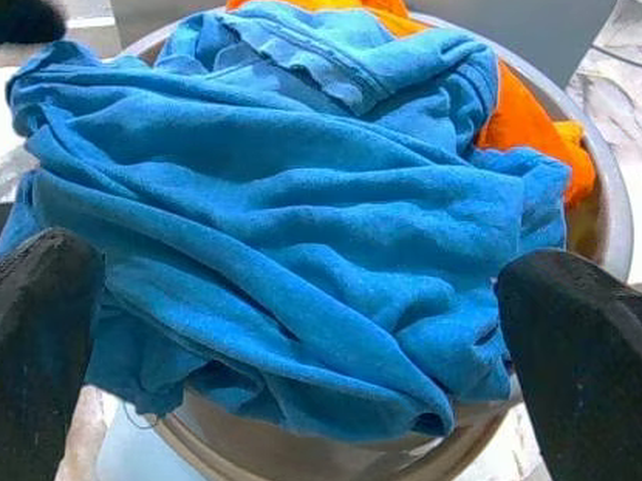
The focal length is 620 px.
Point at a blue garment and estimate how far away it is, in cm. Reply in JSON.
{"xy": [282, 201], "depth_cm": 25.4}
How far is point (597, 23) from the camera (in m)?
0.448
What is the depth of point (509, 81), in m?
0.332
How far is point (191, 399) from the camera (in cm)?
31.3
